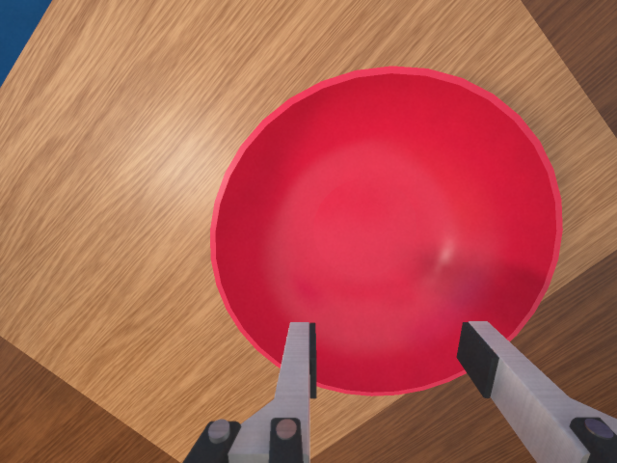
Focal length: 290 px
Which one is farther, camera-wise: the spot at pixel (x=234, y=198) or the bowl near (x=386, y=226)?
the bowl near (x=386, y=226)

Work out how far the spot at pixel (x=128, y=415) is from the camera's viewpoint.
10.7 inches

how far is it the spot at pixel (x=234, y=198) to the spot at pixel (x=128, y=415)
10.2 inches

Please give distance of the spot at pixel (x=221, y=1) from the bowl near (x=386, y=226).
7.0 inches

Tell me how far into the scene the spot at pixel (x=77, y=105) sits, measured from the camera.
7.7 inches

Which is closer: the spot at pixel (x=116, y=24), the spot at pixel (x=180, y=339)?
the spot at pixel (x=116, y=24)

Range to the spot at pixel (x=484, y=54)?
7.0 inches

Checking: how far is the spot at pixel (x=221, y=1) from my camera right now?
6.9 inches

